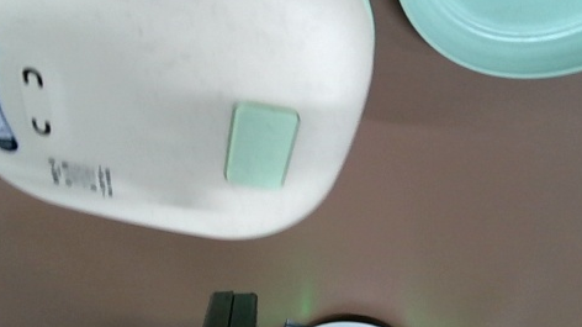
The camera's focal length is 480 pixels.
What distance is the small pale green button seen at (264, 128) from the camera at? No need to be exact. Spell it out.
Nineteen centimetres
